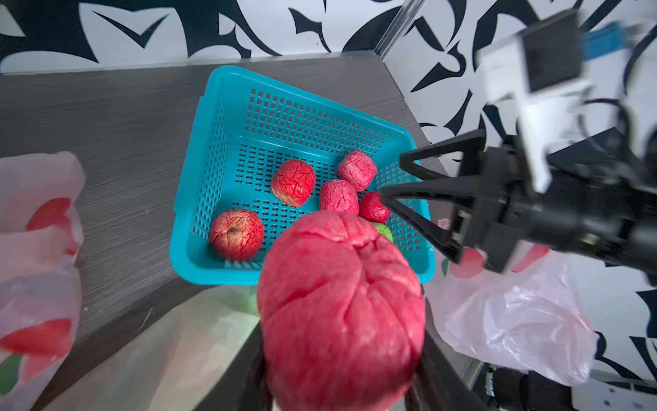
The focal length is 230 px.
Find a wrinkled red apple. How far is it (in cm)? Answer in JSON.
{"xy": [340, 313], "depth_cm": 6.6}
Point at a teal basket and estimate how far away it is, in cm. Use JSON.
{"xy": [193, 198], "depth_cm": 23.8}
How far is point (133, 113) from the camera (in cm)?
33.8
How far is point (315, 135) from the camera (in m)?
0.418
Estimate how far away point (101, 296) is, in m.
0.260
